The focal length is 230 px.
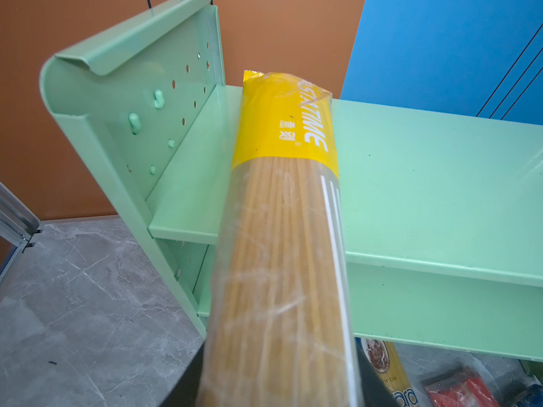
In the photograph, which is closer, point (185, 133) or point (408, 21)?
point (185, 133)

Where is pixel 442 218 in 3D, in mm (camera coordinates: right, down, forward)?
(122, 10, 160)

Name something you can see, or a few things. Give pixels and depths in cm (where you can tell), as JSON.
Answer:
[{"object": "yellow spaghetti pack", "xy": [285, 211]}, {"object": "light green shelf", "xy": [455, 176], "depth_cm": 18.9}]

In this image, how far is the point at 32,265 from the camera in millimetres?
415

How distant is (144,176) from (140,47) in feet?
0.228

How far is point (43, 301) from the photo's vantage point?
37.9 centimetres

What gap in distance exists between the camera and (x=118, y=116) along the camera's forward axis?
123mm

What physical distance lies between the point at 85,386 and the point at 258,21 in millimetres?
508

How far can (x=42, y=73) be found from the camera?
0.087 m

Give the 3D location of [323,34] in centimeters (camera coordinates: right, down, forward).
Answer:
(7.6, -22.7, 32.1)

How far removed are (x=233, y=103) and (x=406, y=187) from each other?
7.37 inches

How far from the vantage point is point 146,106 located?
146 millimetres

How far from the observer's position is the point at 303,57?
0.340 metres

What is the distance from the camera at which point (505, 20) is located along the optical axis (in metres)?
0.343

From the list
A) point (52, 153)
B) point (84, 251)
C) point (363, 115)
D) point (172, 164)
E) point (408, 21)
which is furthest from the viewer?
point (84, 251)

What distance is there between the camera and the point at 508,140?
0.231m

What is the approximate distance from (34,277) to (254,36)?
0.512 m

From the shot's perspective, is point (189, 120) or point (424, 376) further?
point (424, 376)
